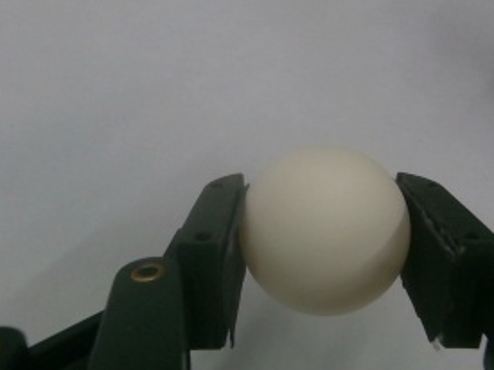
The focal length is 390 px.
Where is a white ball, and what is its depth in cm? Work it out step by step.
Pixel: (326, 216)
Edge pixels: (241, 230), (408, 230)
Size in the image = 408 − 241 = 167 px
Real size ≈ 3.3 cm
Distance = focal length × real size / size in the image = 390 × 3.3 / 167 = 7.7 cm
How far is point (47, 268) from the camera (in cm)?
13.1
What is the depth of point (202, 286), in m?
0.066
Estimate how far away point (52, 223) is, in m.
0.139
